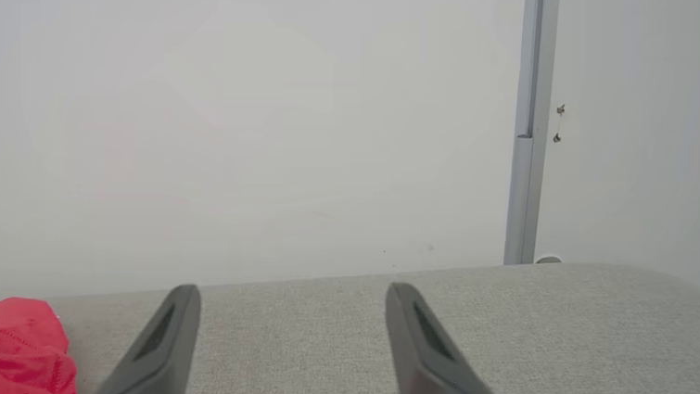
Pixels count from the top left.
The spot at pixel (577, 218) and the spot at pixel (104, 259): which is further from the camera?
spot at pixel (577, 218)
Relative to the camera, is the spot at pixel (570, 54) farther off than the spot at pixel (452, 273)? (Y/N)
Y
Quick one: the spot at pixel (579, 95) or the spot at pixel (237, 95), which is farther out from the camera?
spot at pixel (579, 95)
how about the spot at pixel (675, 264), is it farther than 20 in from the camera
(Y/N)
Y
